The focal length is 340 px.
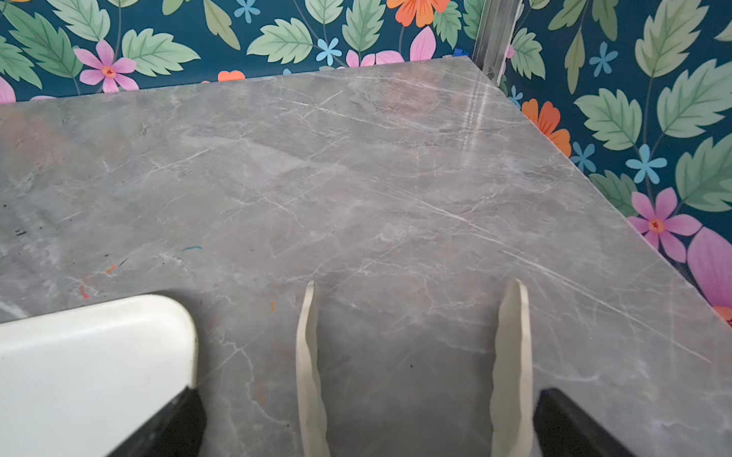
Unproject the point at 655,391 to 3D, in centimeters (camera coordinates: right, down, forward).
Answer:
(15.0, 7.9, 18.0)

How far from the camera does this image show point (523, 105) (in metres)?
0.442

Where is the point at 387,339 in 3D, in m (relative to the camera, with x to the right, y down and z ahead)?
(0.013, 0.058, 0.196)

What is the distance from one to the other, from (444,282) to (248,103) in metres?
0.270

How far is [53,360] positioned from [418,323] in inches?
7.71

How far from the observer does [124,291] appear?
0.214 meters

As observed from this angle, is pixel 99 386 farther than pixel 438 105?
No

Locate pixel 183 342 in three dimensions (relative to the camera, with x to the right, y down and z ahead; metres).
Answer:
(-0.098, 0.057, 0.187)

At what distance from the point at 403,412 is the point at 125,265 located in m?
0.195

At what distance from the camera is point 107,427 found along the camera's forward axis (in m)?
0.163

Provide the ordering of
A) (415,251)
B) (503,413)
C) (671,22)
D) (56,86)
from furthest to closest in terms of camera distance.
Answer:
(56,86)
(671,22)
(415,251)
(503,413)

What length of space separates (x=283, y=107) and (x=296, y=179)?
0.364 ft

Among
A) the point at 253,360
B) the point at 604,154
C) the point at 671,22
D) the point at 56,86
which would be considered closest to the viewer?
the point at 253,360

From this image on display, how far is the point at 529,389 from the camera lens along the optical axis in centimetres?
14.9

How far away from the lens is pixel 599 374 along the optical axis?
0.185 metres

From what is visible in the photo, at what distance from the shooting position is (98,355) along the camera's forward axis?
18.5 centimetres

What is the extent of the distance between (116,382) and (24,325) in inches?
2.49

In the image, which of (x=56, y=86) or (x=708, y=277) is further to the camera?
(x=56, y=86)

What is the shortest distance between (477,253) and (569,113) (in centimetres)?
24.1

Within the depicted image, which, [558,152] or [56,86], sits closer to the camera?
[558,152]

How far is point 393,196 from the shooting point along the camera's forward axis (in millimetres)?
270

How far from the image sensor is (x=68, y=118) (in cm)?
33.5

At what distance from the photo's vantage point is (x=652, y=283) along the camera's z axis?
22.0 cm
